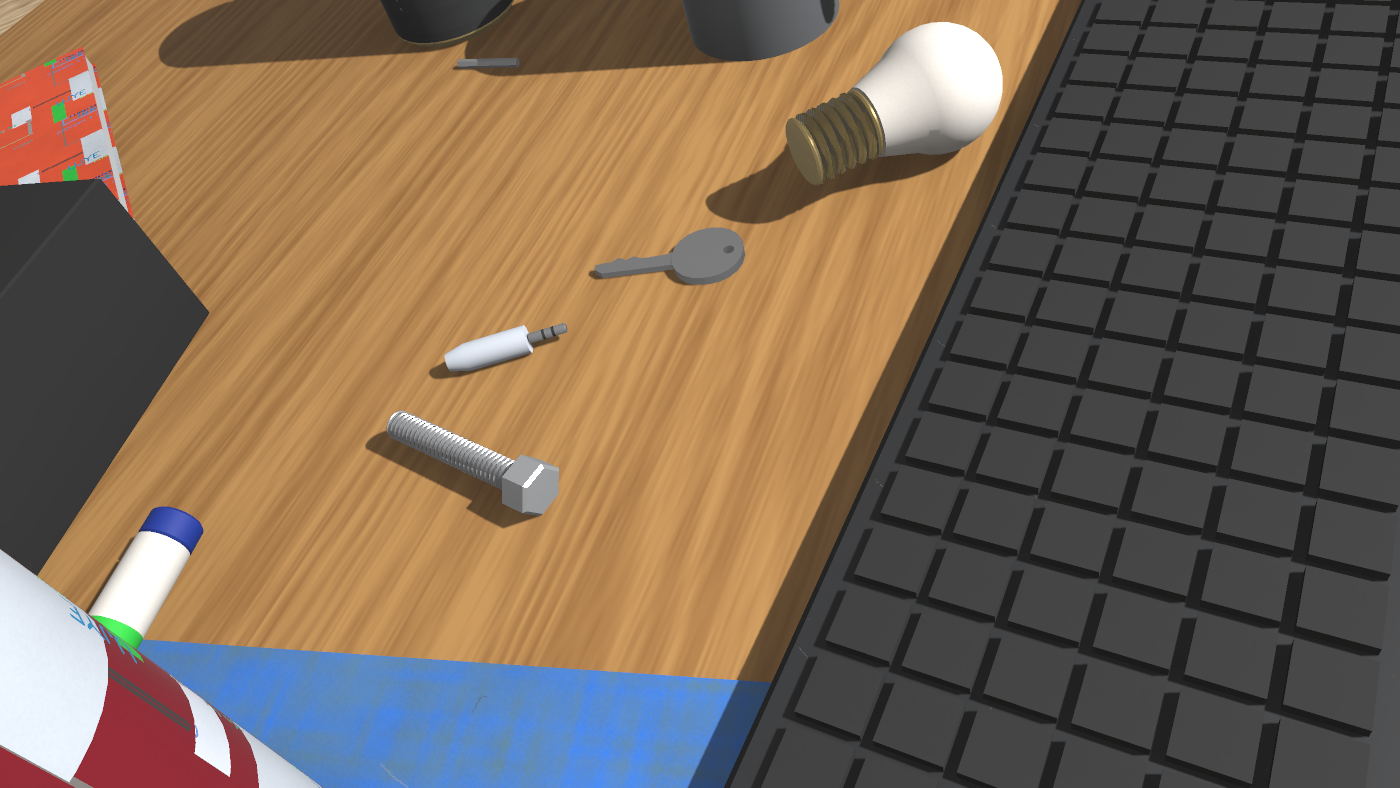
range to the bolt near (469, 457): 32.1 cm
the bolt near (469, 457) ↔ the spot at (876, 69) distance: 19.1 cm
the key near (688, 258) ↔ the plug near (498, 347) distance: 7.4 cm
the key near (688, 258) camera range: 37.1 cm
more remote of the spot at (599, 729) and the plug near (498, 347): The plug near (498, 347)
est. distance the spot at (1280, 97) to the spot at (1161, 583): 18.9 cm
